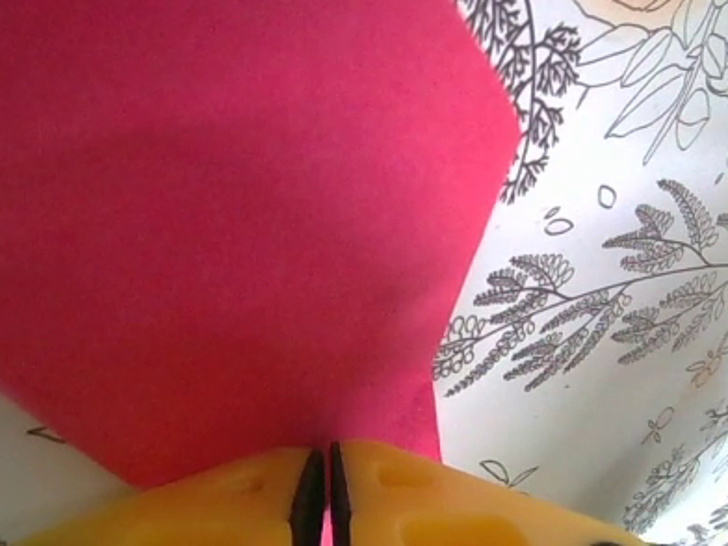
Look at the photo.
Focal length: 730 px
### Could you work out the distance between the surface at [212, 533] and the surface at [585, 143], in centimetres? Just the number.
6.9

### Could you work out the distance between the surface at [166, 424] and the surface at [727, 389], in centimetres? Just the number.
14.5

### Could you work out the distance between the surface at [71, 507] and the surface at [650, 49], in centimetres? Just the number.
9.3

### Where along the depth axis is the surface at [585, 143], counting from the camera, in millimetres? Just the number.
101

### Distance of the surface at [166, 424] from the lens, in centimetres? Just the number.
7.7

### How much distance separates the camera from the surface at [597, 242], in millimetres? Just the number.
114

